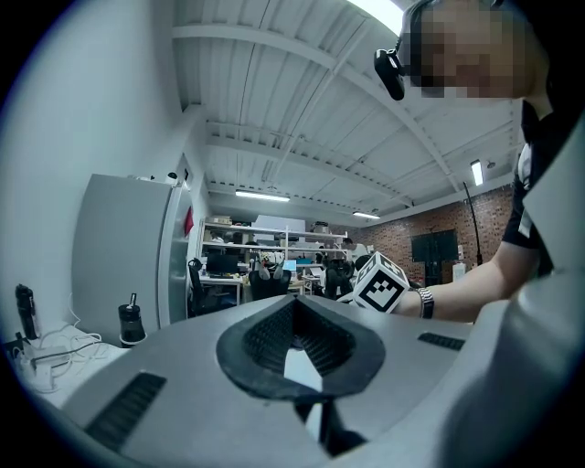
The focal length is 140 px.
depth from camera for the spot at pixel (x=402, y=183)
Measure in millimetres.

2708 mm

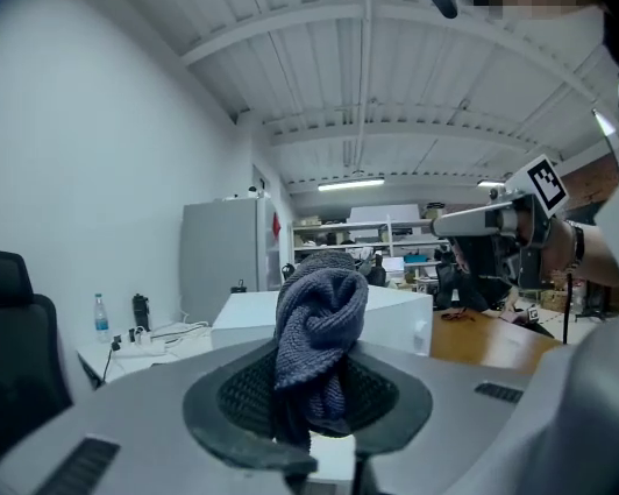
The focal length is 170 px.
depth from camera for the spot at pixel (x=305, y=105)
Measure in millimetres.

1742 mm

